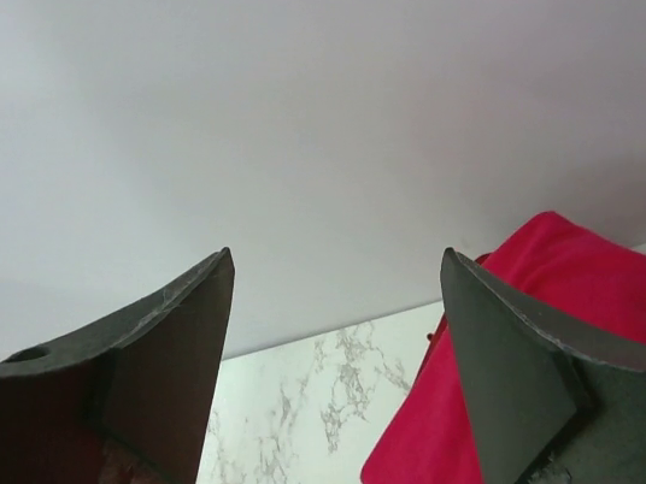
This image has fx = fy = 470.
Question: What is the forward (approach-axis) distance from the jaw tips to the red cloth at pixel (611, 287)?
Answer: 0.030m

Question: How far is the red cloth at pixel (611, 287) laterally from where the fingertips are?
Answer: Right by 0.130m

